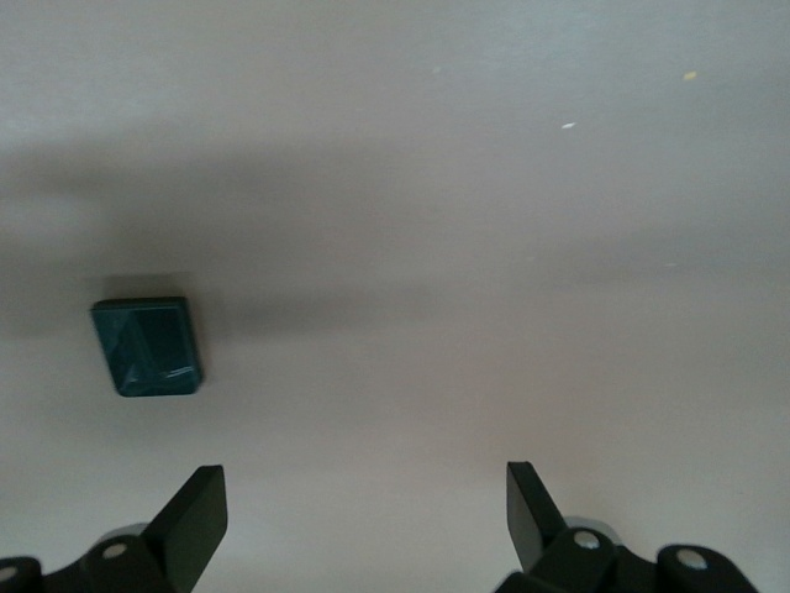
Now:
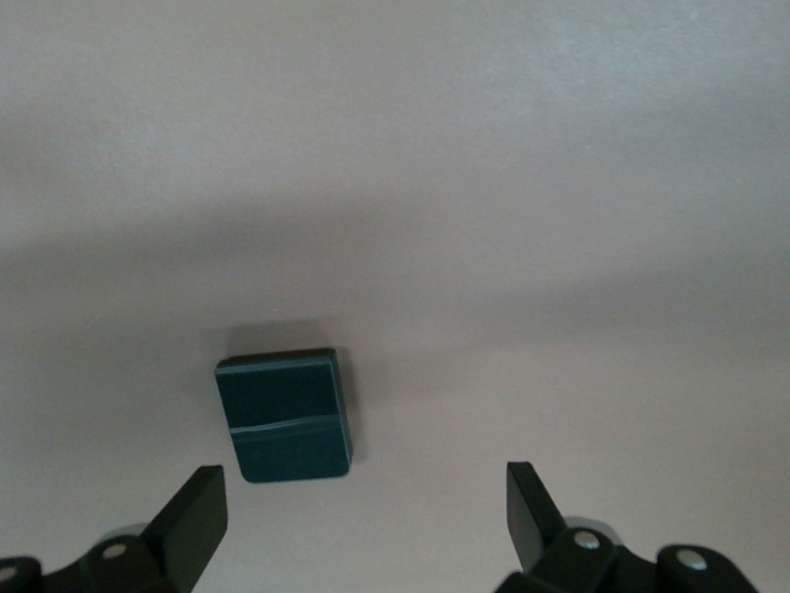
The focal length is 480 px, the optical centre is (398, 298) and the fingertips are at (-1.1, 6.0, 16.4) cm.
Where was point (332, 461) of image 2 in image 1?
[183, 383]
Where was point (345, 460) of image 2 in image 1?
[192, 382]
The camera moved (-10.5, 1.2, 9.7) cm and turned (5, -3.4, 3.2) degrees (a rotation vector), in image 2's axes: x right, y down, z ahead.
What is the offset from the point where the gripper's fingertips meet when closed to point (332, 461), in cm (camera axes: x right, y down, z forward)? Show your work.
In image 1: (183, 383)
Lens distortion: small
Without the rotation = (183, 383) rotated by (-5, 3.4, -3.2) degrees = (219, 436)
Parallax in x = 219 − 332 = -113 px
Pixels from centre = 219 − 398 = -179 px
Depth = (focal length × move right − pixels from centre × move ahead) / parallax = (480 × (-10.5) − (-179) × 9.7) / (-113) = (-5040 − (-1736.3)) / (-113) = -3303.7 / (-113) = 29.2 cm
Right of the camera = (x − centre x) × depth / focal length = (332 − 398) × 29.2 / 480 = -4.0 cm
Down from the camera = (y − centre y) × depth / focal length = (461 − 298) × 29.2 / 480 = 9.9 cm
From the fingertips = (right, down, depth) − fingertips = (-4.0, 9.9, 29.2) − (-1.1, 6.0, 16.4) = (-2.9, 3.9, 12.8) cm
Would closing now pinch that exact spot? no
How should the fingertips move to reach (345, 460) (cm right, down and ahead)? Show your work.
In image 1: (192, 382)
Lens distortion: small
Without the rotation = (192, 382) rotated by (-5, 3.4, -3.2) degrees = (227, 434)
Parallax in x = 227 − 345 = -118 px
Pixels from centre = 227 − 398 = -171 px
Depth = (focal length × move right − pixels from centre × move ahead) / parallax = (480 × (-10.5) − (-171) × 9.7) / (-118) = (-5040 − (-1658.7)) / (-118) = -3381.3 / (-118) = 28.7 cm
Right of the camera = (x − centre x) × depth / focal length = (345 − 398) × 28.7 / 480 = -3.2 cm
Down from the camera = (y − centre y) × depth / focal length = (460 − 298) × 28.7 / 480 = 9.7 cm
From the fingertips = (right, down, depth) − fingertips = (-3.2, 9.7, 28.7) − (-1.1, 6.0, 16.4) = (-2.1, 3.7, 12.3) cm
Would closing now pinch that exact spot? no
